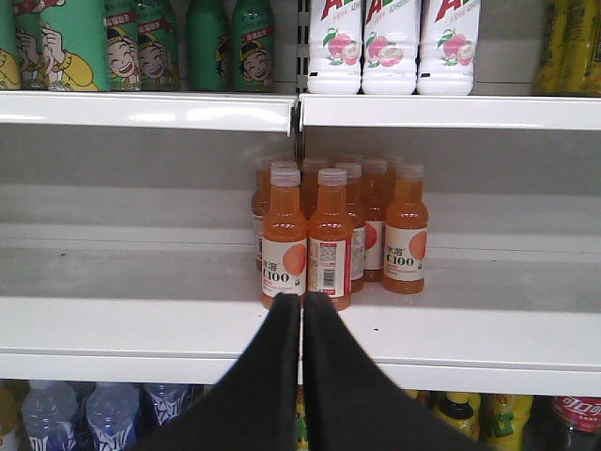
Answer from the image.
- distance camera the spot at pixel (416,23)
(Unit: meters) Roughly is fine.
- 0.53 m.
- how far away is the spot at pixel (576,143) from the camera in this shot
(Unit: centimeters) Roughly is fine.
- 80 cm.
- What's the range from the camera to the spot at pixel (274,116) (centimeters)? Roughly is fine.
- 46 cm.
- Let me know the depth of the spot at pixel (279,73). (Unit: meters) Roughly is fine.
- 0.78 m.
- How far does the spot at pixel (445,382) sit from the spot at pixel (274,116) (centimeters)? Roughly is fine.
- 36 cm.
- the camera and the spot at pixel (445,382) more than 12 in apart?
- Yes.
